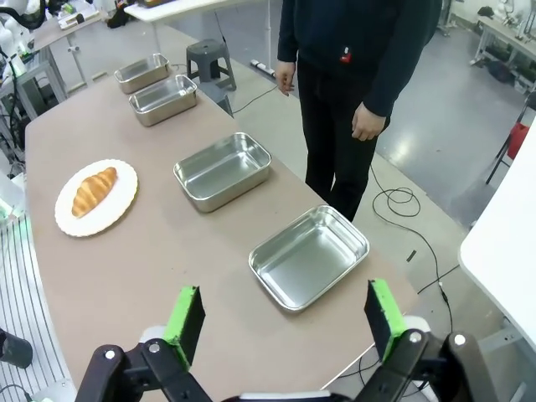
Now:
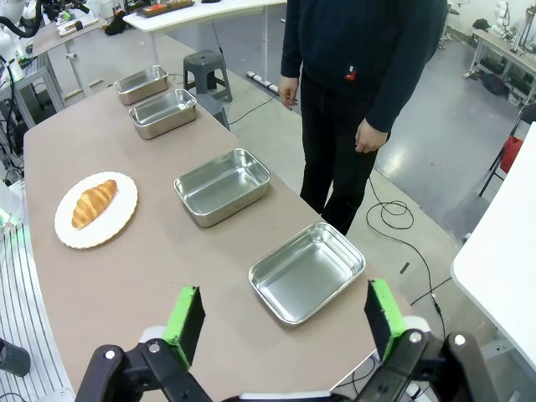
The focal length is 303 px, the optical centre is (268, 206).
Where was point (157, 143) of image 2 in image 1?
[157, 130]
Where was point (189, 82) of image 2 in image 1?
[193, 72]
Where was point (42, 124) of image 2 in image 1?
[43, 115]
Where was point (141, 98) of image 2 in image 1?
[142, 86]
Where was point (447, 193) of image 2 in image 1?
[454, 180]
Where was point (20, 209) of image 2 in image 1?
[23, 201]
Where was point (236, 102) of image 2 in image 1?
[240, 91]
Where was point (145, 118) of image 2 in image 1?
[145, 105]
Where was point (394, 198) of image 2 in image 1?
[401, 185]
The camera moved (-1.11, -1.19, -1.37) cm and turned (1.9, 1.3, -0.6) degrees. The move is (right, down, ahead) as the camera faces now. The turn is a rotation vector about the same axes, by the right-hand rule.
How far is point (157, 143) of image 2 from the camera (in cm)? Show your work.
In image 1: (157, 130)
Lens distortion: too large to triangulate
Depth: about 77.9 cm
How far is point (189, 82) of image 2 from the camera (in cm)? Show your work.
In image 1: (193, 72)
Lens distortion: too large to triangulate
Depth: about 250.3 cm
